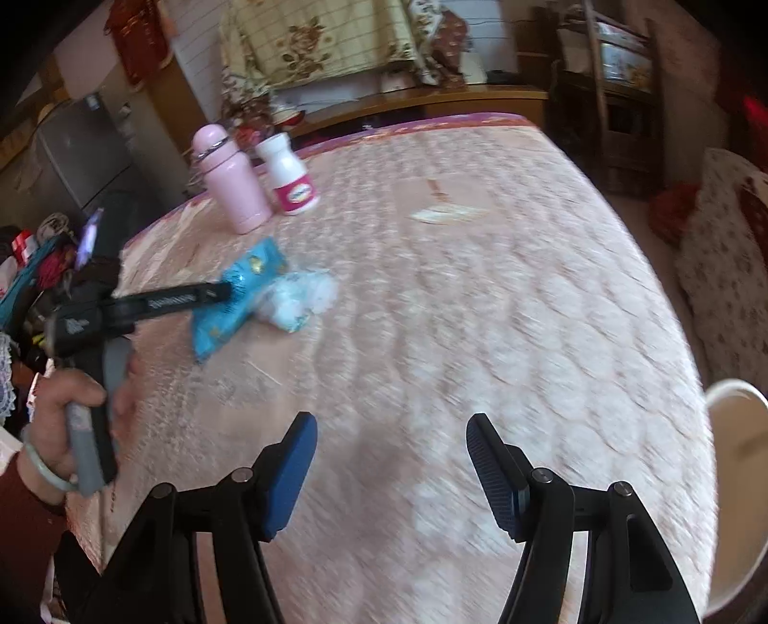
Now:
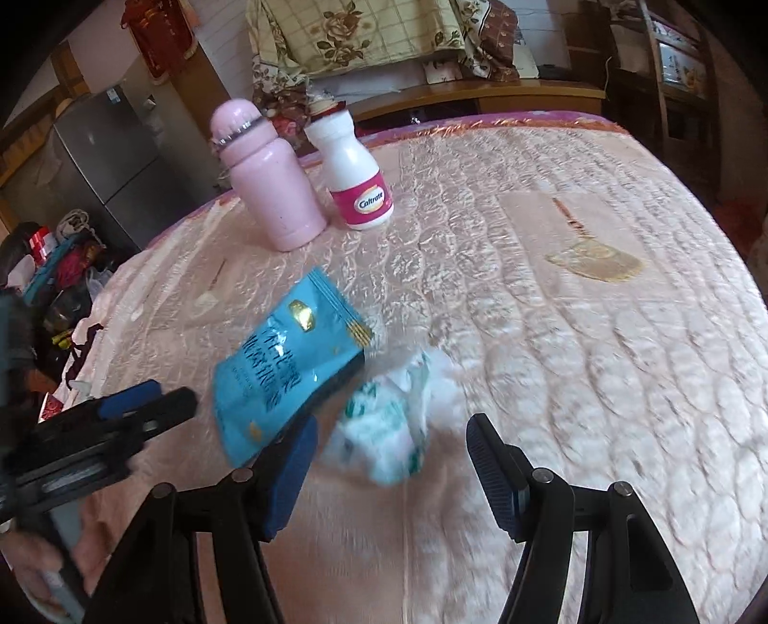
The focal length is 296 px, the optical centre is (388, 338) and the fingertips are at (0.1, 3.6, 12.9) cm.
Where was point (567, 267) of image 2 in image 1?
[421, 220]
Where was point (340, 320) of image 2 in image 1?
[275, 265]
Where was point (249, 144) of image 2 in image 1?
[219, 157]
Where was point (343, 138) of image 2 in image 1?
[280, 151]
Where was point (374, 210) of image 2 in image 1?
[301, 200]
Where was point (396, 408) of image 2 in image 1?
[298, 293]
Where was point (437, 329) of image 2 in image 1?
[328, 263]
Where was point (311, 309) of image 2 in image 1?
[261, 260]
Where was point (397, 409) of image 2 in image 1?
[298, 294]
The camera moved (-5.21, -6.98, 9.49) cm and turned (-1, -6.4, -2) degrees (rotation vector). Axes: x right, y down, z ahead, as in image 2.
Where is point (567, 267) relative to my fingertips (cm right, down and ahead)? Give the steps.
Match in image 1: (421, 220)
Lens distortion: too large to triangulate
Estimated depth: about 16.4 cm
Right of the camera: about 11.7 cm
Down from the camera: about -4.6 cm
From the fingertips = (right, down, depth) - fingertips = (11.7, -4.6, 16.4) - (0.1, 3.6, 12.9) = (11.6, -8.2, 3.5) cm
If I closed now, would that point be between the fingertips? no
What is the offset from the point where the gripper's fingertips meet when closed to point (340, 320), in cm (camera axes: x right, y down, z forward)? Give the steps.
Match in image 1: (275, 265)
Lens distortion: too large to triangulate
Estimated depth: about 16.8 cm
Right of the camera = (x - centre x) * depth / focal length = (340 - 388) * 16.8 / 296 = -2.7 cm
Down from the camera = (y - centre y) * depth / focal length = (320 - 338) * 16.8 / 296 = -1.0 cm
From the fingertips = (right, down, depth) - fingertips = (-2.7, -1.0, 16.8) - (0.1, 3.6, 12.9) = (-2.8, -4.6, 3.9) cm
If I closed now, would that point be between the fingertips? no
